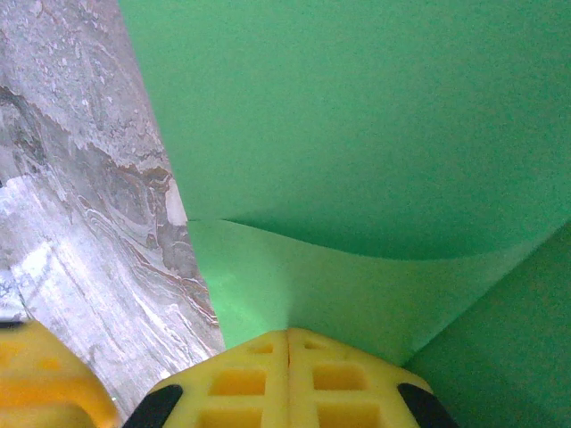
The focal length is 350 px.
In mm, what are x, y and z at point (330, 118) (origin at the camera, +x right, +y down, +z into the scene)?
(8, -17, 63)

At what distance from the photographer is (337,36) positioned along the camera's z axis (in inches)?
2.25

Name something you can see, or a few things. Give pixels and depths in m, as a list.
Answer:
- sheet [357,117]: 0.059 m

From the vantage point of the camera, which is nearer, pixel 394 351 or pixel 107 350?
pixel 394 351

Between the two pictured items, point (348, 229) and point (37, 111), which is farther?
point (37, 111)

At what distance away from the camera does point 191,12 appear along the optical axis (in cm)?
7.9

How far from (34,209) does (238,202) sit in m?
0.253

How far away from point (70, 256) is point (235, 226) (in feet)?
0.653

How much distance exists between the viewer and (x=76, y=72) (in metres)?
0.131

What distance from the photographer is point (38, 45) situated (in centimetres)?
14.8

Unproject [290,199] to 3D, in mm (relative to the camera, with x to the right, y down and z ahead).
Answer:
(1, -3, 77)

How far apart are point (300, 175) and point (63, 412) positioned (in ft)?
0.213

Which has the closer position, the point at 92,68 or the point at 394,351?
the point at 394,351

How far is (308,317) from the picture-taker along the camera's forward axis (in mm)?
86

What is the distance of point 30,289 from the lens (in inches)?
17.81

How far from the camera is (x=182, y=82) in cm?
8.9

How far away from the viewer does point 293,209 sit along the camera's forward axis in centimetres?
7.7

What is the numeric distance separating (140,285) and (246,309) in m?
0.080
